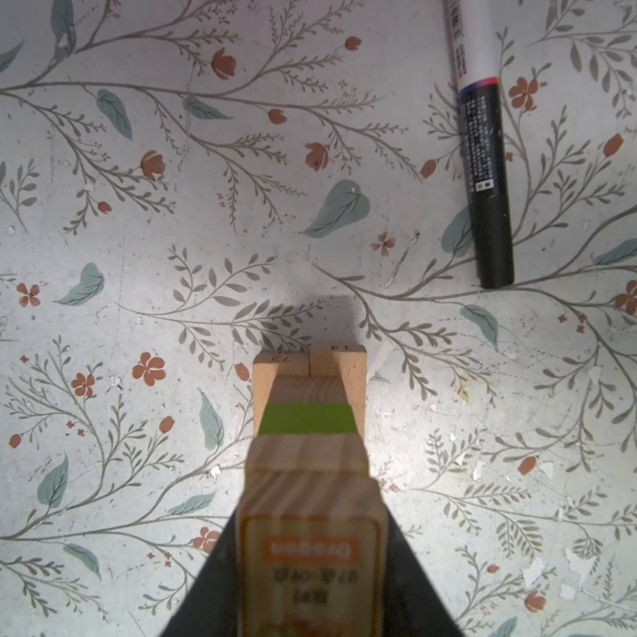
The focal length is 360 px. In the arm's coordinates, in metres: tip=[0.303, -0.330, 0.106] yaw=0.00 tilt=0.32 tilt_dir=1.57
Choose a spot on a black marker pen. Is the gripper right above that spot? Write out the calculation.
Black marker pen: pixel (473, 34)
Where the gripper would land: (306, 526)
Error right in the image ≈ 0.069 m
Error up in the image ≈ 0.150 m
Image right, in the arm's axes = (cos(yaw), sin(yaw)) = (cos(0.00), sin(0.00)) = (1.000, 0.000)
Image up, in the arm's axes = (-sin(yaw), cos(yaw)) = (0.000, 1.000)
Move = error right × image right + error up × image up = 0.069 × (1.000, 0.000) + 0.150 × (0.000, 1.000) = (0.069, 0.150) m
New position = tip + move = (0.303, -0.330) + (0.069, 0.150) = (0.372, -0.180) m
Distance to move = √(0.069² + 0.150²) = 0.165 m
Lined up (within 0.02 m)? 0.165 ≥ 0.02, so no
